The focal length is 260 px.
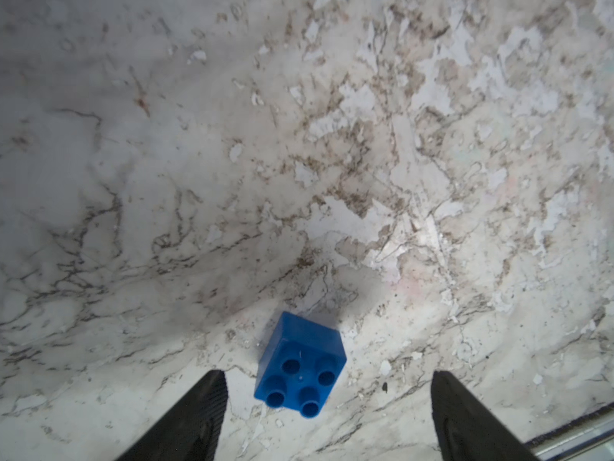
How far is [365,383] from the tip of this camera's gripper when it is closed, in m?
0.057

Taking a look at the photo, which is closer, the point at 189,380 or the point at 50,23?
the point at 50,23

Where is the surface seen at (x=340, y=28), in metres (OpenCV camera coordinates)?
(0.013, -0.072, 0.099)

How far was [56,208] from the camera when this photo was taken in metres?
0.109

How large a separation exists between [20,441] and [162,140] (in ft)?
0.502

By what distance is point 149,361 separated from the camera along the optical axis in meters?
0.126

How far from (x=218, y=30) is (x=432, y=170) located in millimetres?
100

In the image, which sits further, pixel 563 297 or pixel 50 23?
pixel 563 297

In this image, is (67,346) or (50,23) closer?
(50,23)

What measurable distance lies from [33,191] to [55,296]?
4.1 centimetres

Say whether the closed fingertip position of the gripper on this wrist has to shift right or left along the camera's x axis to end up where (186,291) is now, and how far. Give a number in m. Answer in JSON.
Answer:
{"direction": "left", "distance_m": 0.061}

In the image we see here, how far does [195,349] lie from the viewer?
0.127 meters

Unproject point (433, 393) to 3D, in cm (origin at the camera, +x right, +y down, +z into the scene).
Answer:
(4.3, 5.2, 8.3)

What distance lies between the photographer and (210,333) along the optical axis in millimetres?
125

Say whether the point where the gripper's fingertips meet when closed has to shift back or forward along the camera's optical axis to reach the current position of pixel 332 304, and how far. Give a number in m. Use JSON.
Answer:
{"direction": "forward", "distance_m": 0.032}

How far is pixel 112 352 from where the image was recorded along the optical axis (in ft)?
0.407

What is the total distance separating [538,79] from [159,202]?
170 millimetres

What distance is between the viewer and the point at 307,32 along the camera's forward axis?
9.9 cm

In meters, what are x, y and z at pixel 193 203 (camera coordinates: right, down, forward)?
(-0.047, -0.010, 0.111)

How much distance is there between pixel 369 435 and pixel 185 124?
177 millimetres

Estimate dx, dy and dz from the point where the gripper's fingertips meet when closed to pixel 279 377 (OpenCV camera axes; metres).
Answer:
(-0.018, 0.006, 0.015)

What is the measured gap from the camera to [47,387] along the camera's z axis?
12.6 centimetres

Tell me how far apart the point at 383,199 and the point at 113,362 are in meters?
0.143

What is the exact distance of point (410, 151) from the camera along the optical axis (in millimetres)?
111

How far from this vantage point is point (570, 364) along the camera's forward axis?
0.145 m
